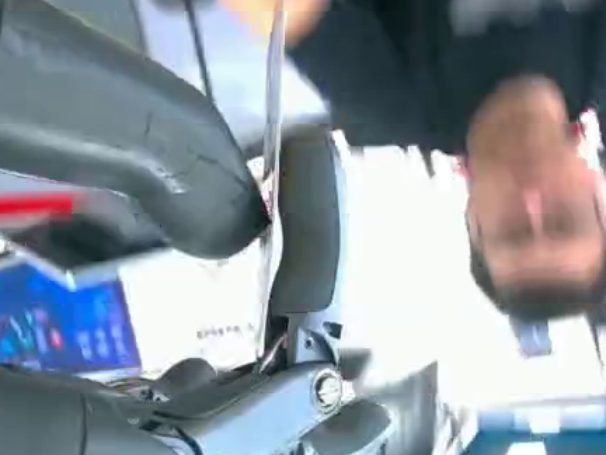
distance pixel <108, 4> and pixel <452, 89>
Report lengths in metres.
=> 0.879 m.
Work out how far pixel <594, 49> is from the camera's viewpoint. Report lengths in metres.
=> 0.834 m.
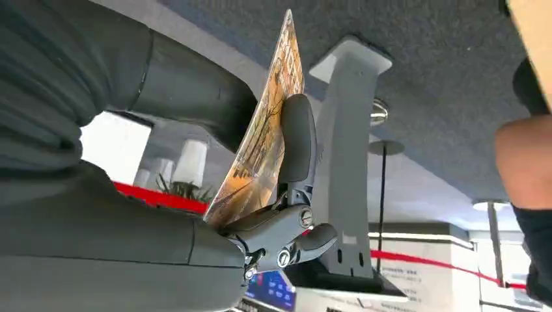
distance pixel <338, 51> and pixel <413, 287>
Report lengths in metres.
=> 4.364 m.
Work out how far pixel <338, 51> is from the camera's viewpoint. Report lengths in metres.
=> 1.270 m.
